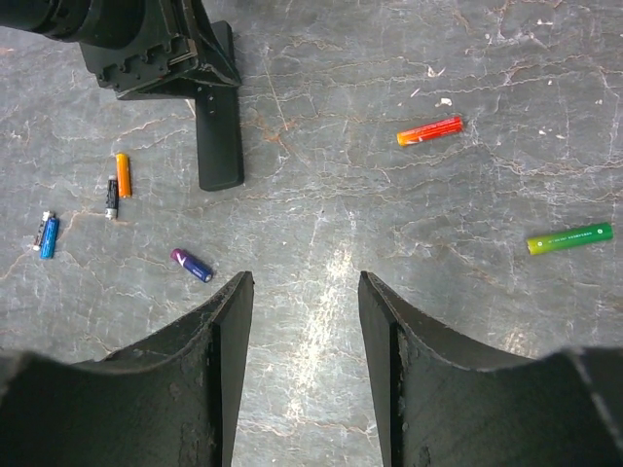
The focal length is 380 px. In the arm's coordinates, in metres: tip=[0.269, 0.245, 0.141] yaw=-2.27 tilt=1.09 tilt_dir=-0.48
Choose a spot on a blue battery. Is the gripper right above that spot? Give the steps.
Blue battery: pixel (51, 233)
Where the gripper would land: (376, 287)
Gap right in the image ≈ -0.339 m
Gap up in the image ≈ 0.063 m
Image right, in the arm's axes = (cos(yaw), sin(yaw)) = (cos(-2.27), sin(-2.27)) = (-0.644, -0.765)
Image up, in the arm's axes = (-sin(yaw), cos(yaw)) = (0.765, -0.644)
Move = gap right * image right + gap up * image up = -0.339 * (-0.644, -0.765) + 0.063 * (0.765, -0.644) = (0.267, 0.219) m
Target = tip + move = (0.269, 0.245) + (0.267, 0.219) = (0.536, 0.464) m
Distance to move = sqrt(0.267^2 + 0.219^2) = 0.345 m
Lined up (within 0.02 m)? 0.345 >= 0.02, so no
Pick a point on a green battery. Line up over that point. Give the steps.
Green battery: pixel (598, 233)
Where the gripper would land: (376, 287)
Gap right in the image ≈ 0.131 m
Gap up in the image ≈ 0.028 m
Image right, in the arm's axes = (cos(yaw), sin(yaw)) = (cos(-2.27), sin(-2.27)) = (-0.644, -0.765)
Image up, in the arm's axes = (-sin(yaw), cos(yaw)) = (0.765, -0.644)
Move = gap right * image right + gap up * image up = 0.131 * (-0.644, -0.765) + 0.028 * (0.765, -0.644) = (-0.063, -0.118) m
Target = tip + move = (0.269, 0.245) + (-0.063, -0.118) = (0.206, 0.127) m
Distance to move = sqrt((-0.063)^2 + (-0.118)^2) = 0.134 m
Lined up before moving (within 0.02 m)? 0.134 >= 0.02, so no
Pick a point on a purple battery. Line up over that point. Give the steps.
Purple battery: pixel (180, 257)
Where the gripper would land: (376, 287)
Gap right in the image ≈ -0.167 m
Gap up in the image ≈ 0.029 m
Image right, in the arm's axes = (cos(yaw), sin(yaw)) = (cos(-2.27), sin(-2.27)) = (-0.644, -0.765)
Image up, in the arm's axes = (-sin(yaw), cos(yaw)) = (0.765, -0.644)
Move = gap right * image right + gap up * image up = -0.167 * (-0.644, -0.765) + 0.029 * (0.765, -0.644) = (0.130, 0.109) m
Target = tip + move = (0.269, 0.245) + (0.130, 0.109) = (0.399, 0.354) m
Distance to move = sqrt(0.130^2 + 0.109^2) = 0.170 m
Lined up before moving (within 0.02 m)? 0.170 >= 0.02, so no
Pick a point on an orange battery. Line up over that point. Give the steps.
Orange battery: pixel (451, 125)
Where the gripper would land: (376, 287)
Gap right in the image ≈ 0.057 m
Gap up in the image ≈ 0.106 m
Image right, in the arm's axes = (cos(yaw), sin(yaw)) = (cos(-2.27), sin(-2.27)) = (-0.644, -0.765)
Image up, in the arm's axes = (-sin(yaw), cos(yaw)) = (0.765, -0.644)
Move = gap right * image right + gap up * image up = 0.057 * (-0.644, -0.765) + 0.106 * (0.765, -0.644) = (0.044, -0.112) m
Target = tip + move = (0.269, 0.245) + (0.044, -0.112) = (0.313, 0.133) m
Distance to move = sqrt(0.044^2 + (-0.112)^2) = 0.120 m
Lined up before moving (within 0.02 m)? 0.120 >= 0.02, so no
